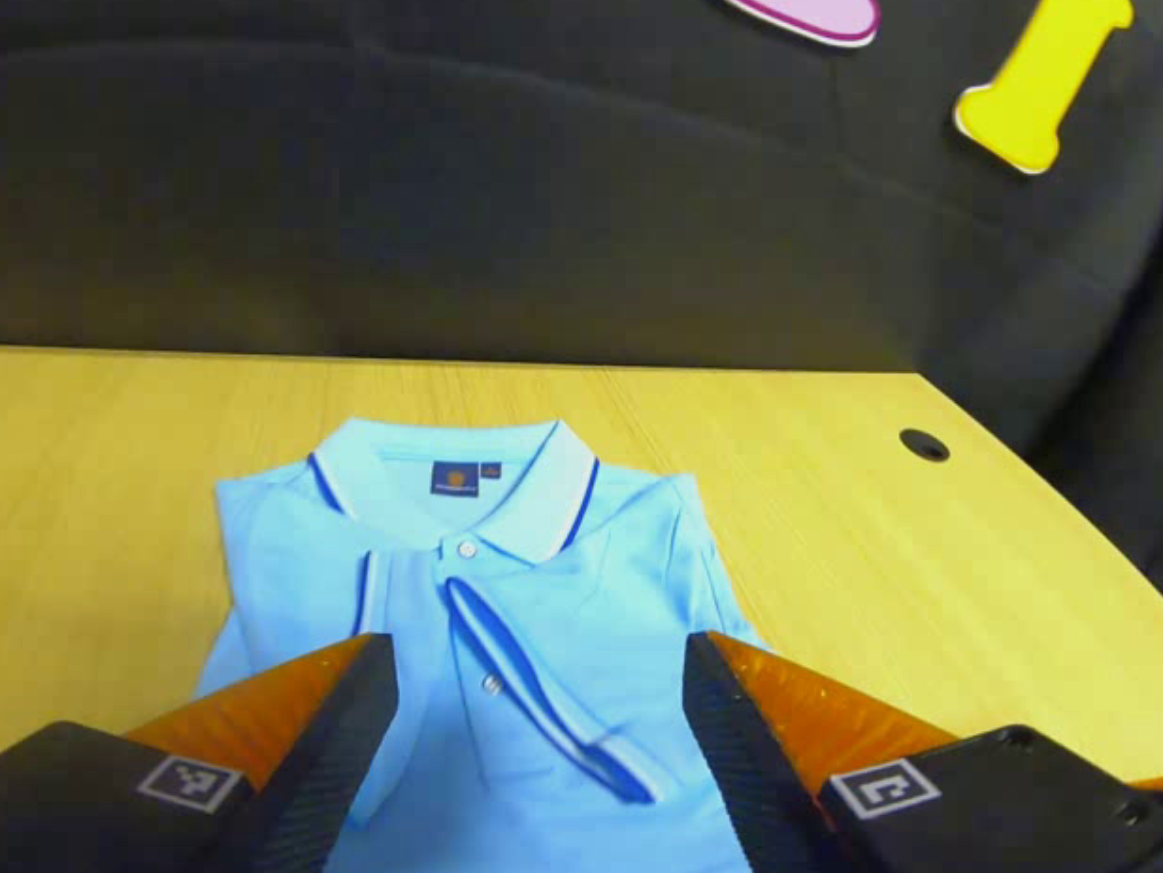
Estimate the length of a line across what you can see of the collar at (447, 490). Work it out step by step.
Real size: about 15.0 cm
Opposite edges: (318, 488), (588, 493)
Size in the image = sqrt((588 - 318)^2 + (493 - 488)^2) = 270 px
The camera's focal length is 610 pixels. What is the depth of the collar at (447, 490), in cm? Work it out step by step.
Depth = focal length * real size / size in the image = 610 * 15.0 / 270 = 33.9 cm
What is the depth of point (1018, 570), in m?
0.32
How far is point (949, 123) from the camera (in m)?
0.37
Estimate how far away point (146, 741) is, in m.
0.07
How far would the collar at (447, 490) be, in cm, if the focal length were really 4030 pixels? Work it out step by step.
Depth = focal length * real size / size in the image = 4030 * 15.0 / 270 = 223.9 cm
